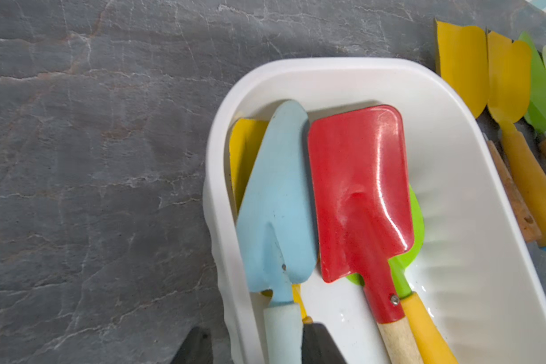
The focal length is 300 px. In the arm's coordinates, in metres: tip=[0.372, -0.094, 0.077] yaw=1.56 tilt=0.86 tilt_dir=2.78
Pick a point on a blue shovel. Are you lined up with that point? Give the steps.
Blue shovel: at (277, 194)
Going straight down, the gripper lands at: (246, 343)
Offset right in the picture ≈ 0.028 m
Offset up in the picture ≈ 0.058 m
Picture right, in the arm's axes = (cos(yaw), sin(yaw)) = (cos(1.56), sin(1.56)) = (0.011, 1.000)
Picture up, in the arm's axes = (-sin(yaw), cos(yaw)) = (-1.000, 0.011)
Move = offset right × picture right + offset up × picture up = 0.028 × (0.011, 1.000) + 0.058 × (-1.000, 0.011) = (-0.058, 0.029) m
New position = tip + move = (0.372, -0.094) + (-0.058, 0.029) = (0.314, -0.065) m
Length of the move = √((-0.058)² + 0.029²) = 0.065 m
Lined up (within 0.02 m)? 0.065 ≥ 0.02, so no
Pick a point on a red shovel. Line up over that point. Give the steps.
Red shovel: at (358, 176)
Going straight down, the gripper lands at: (246, 343)
Offset right in the picture ≈ 0.084 m
Offset up in the picture ≈ 0.075 m
Picture right, in the arm's axes = (cos(yaw), sin(yaw)) = (cos(1.56), sin(1.56)) = (0.011, 1.000)
Picture up, in the arm's axes = (-sin(yaw), cos(yaw)) = (-1.000, 0.011)
Move = offset right × picture right + offset up × picture up = 0.084 × (0.011, 1.000) + 0.075 × (-1.000, 0.011) = (-0.074, 0.085) m
New position = tip + move = (0.372, -0.094) + (-0.074, 0.085) = (0.298, -0.009) m
Length of the move = √((-0.074)² + 0.085²) = 0.113 m
Lined up before the move (within 0.02 m)? 0.113 ≥ 0.02, so no
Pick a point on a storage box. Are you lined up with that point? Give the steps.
Storage box: at (329, 68)
Going straight down, the gripper lands at: (246, 343)
Offset right in the picture ≈ 0.043 m
Offset up in the picture ≈ 0.111 m
Picture right, in the arm's axes = (cos(yaw), sin(yaw)) = (cos(1.56), sin(1.56)) = (0.011, 1.000)
Picture up, in the arm's axes = (-sin(yaw), cos(yaw)) = (-1.000, 0.011)
Move = offset right × picture right + offset up × picture up = 0.043 × (0.011, 1.000) + 0.111 × (-1.000, 0.011) = (-0.111, 0.044) m
New position = tip + move = (0.372, -0.094) + (-0.111, 0.044) = (0.261, -0.050) m
Length of the move = √((-0.111)² + 0.044²) = 0.119 m
Lined up (within 0.02 m)? 0.119 ≥ 0.02, so no
